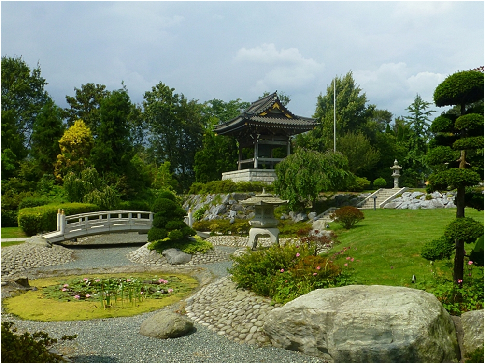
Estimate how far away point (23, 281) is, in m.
9.164
